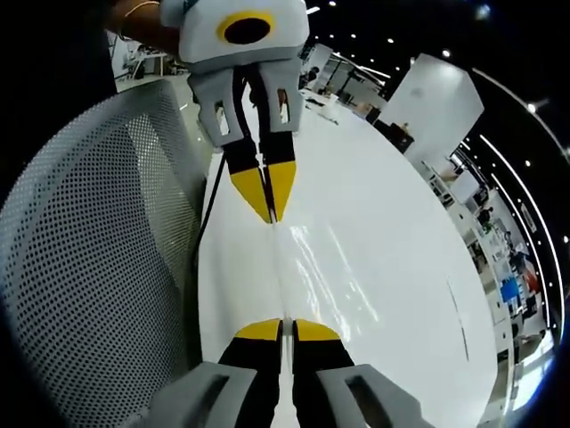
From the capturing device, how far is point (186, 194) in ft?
0.678

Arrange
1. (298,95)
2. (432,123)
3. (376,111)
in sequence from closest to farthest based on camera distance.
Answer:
(298,95)
(432,123)
(376,111)

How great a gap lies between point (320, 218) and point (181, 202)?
0.689 feet

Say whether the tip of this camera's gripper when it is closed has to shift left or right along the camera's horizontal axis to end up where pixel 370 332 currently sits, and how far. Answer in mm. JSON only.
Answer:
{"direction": "right", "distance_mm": 103}

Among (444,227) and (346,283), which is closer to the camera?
(346,283)

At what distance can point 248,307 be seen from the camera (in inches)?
7.02

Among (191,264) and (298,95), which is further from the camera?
(191,264)

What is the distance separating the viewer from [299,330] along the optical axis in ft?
0.292

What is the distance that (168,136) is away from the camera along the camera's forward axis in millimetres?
163

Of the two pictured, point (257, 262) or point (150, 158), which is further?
point (257, 262)

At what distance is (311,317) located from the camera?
195 mm

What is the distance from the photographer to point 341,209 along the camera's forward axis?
1.135ft

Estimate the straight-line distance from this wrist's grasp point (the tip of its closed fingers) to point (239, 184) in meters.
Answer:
0.103

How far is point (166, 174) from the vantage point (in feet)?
0.547

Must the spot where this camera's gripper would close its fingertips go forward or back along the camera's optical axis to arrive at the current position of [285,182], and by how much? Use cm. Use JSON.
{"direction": "forward", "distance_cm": 2.3}

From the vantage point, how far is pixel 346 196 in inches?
15.00

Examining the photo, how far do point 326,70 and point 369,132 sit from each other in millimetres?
5183

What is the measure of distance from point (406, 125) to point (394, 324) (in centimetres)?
270.8

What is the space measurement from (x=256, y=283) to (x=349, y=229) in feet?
0.636

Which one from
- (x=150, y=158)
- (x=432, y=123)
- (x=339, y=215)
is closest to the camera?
(x=150, y=158)

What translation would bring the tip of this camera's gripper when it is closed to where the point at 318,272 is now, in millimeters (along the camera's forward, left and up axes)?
(111, -31, -5)

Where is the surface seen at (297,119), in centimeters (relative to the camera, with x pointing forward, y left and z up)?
(12.5, -0.9, 8.1)

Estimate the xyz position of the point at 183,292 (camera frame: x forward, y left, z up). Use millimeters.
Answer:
(168, 107, -69)

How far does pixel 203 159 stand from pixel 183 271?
0.580 feet

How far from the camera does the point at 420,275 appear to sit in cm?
32.8

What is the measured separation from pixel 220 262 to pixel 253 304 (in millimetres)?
58

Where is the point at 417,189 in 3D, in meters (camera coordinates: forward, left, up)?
(0.726, -0.627, 0.176)
